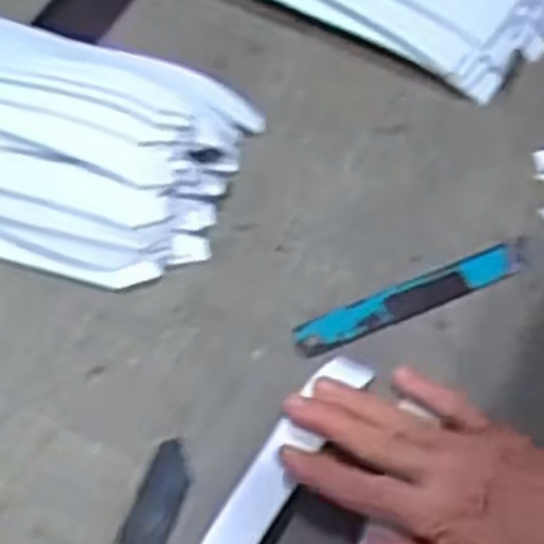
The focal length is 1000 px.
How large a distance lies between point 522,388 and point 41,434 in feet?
0.912

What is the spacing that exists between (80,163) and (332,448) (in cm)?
23.7

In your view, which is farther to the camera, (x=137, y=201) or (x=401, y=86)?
(x=401, y=86)

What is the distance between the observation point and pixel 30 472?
557mm

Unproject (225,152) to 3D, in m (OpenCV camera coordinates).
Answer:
(-0.032, -0.081, 0.677)

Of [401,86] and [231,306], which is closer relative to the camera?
[231,306]

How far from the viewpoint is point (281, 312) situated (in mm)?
623

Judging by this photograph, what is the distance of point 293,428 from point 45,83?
27.6 centimetres

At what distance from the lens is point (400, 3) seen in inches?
28.60

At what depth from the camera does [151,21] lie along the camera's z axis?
0.766m

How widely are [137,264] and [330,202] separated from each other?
138 millimetres

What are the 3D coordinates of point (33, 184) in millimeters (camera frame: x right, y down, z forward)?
(-151, -56, 625)

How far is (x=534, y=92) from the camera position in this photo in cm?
72.9

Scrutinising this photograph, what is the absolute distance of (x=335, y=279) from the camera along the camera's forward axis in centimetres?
63.8

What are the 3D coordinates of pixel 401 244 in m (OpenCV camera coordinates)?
(0.082, -0.017, 0.645)

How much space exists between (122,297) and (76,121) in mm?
116

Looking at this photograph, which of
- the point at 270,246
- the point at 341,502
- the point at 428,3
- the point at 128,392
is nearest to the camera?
the point at 341,502

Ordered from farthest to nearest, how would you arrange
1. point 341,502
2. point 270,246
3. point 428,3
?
point 428,3
point 270,246
point 341,502

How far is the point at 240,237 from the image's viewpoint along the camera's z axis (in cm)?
65.5

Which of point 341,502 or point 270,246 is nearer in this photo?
point 341,502

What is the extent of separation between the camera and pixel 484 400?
58.2 cm

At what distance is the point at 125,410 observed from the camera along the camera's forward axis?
580mm

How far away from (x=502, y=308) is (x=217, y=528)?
0.727 feet
